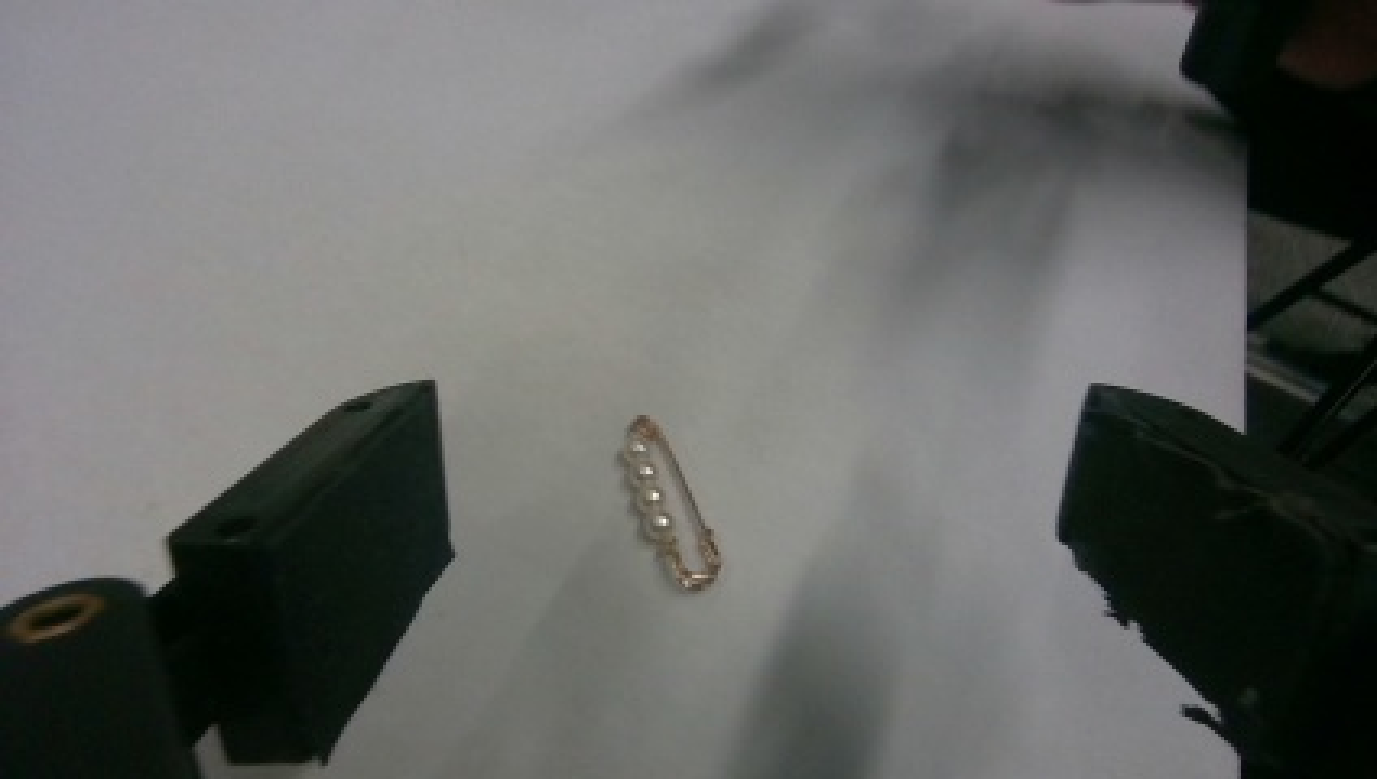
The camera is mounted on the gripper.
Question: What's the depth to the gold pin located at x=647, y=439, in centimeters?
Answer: 14.8 centimeters

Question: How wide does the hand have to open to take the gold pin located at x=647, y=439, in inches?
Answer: 0.4 inches

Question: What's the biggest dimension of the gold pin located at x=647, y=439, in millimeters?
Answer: 36 millimeters

